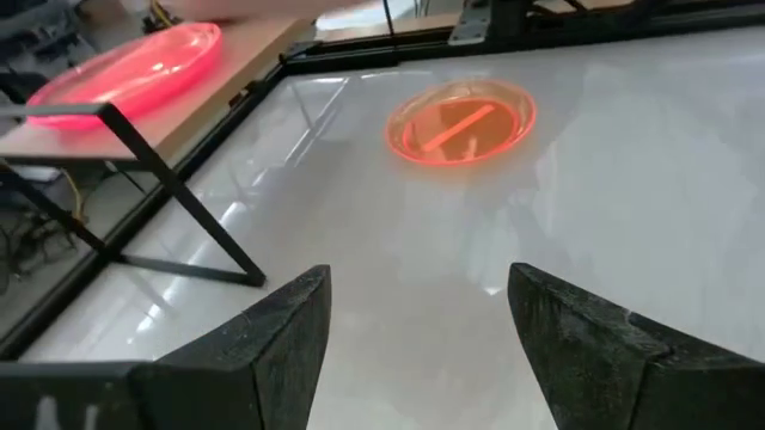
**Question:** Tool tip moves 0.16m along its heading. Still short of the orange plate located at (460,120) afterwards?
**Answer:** Yes.

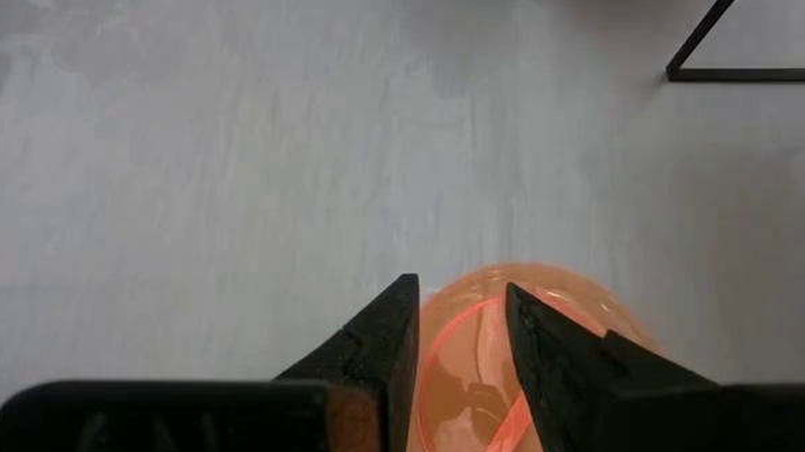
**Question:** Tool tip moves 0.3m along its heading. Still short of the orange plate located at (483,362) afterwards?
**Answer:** No.

